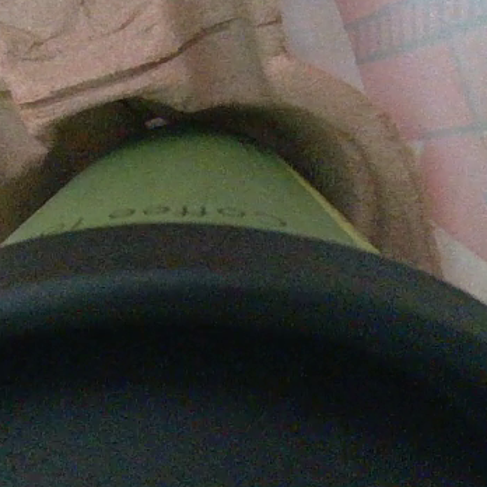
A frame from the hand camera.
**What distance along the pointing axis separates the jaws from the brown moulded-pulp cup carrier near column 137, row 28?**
46 mm

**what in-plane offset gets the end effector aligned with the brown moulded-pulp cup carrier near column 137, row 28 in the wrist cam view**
8 mm to the left / 58 mm up

